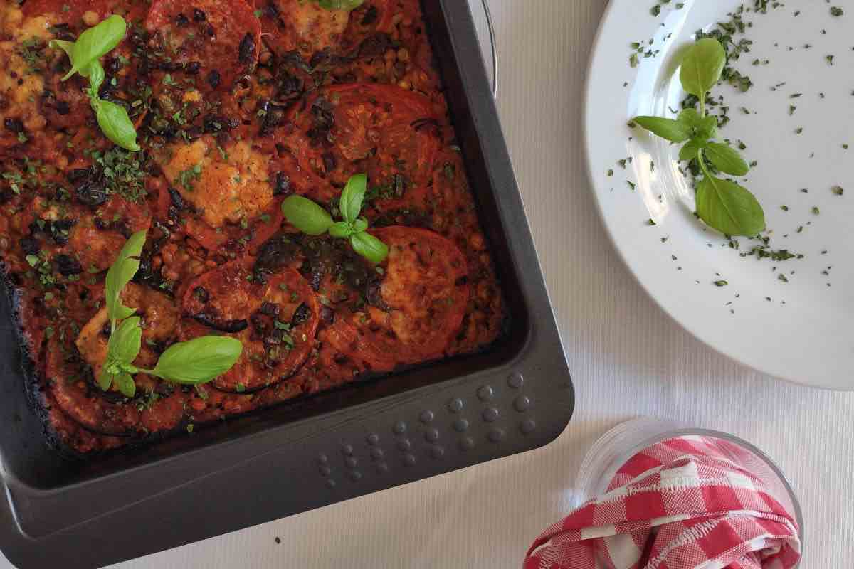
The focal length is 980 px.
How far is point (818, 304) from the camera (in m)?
0.495
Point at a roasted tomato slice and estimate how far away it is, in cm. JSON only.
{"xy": [366, 136], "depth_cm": 44.5}
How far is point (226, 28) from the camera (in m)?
0.439
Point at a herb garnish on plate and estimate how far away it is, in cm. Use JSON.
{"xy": [705, 150], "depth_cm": 46.5}
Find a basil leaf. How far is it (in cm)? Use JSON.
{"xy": [123, 277], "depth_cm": 40.3}
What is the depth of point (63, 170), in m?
0.450
